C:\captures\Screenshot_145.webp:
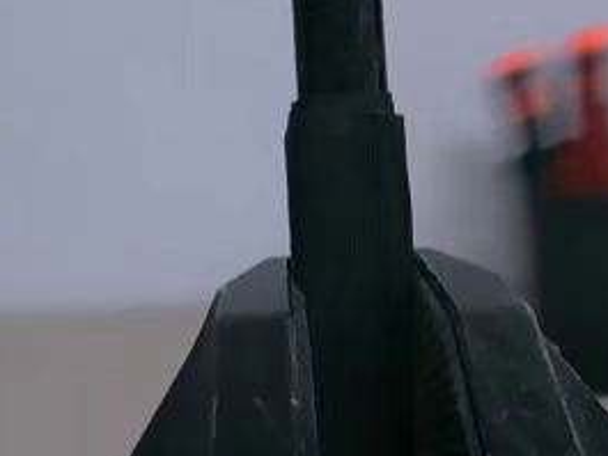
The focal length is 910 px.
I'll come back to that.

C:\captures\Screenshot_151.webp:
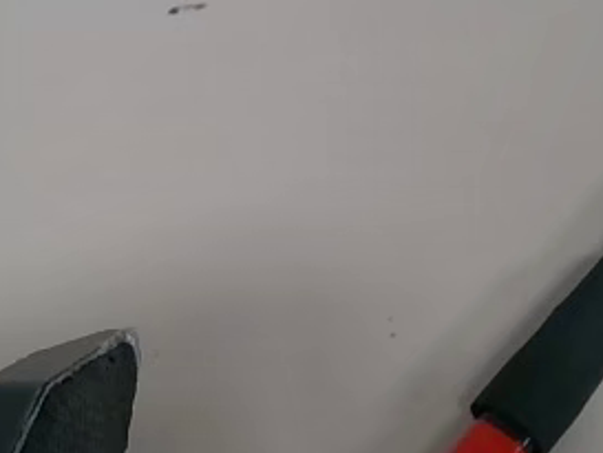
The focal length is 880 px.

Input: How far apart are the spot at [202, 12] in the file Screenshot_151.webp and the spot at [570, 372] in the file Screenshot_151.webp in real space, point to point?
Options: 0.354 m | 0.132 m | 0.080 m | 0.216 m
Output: 0.132 m
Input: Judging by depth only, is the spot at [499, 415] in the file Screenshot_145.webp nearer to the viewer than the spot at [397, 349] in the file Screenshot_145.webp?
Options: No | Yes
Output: Yes
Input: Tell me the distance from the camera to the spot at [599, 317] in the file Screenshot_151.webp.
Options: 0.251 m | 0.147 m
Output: 0.147 m
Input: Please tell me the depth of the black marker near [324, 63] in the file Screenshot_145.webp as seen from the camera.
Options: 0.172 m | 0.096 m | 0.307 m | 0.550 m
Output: 0.096 m
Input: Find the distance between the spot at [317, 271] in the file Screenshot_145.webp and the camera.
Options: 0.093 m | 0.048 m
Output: 0.093 m
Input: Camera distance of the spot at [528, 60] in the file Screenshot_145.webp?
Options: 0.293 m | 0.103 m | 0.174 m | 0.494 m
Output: 0.494 m
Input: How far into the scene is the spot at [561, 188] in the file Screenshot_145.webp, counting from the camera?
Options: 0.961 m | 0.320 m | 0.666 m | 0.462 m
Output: 0.462 m
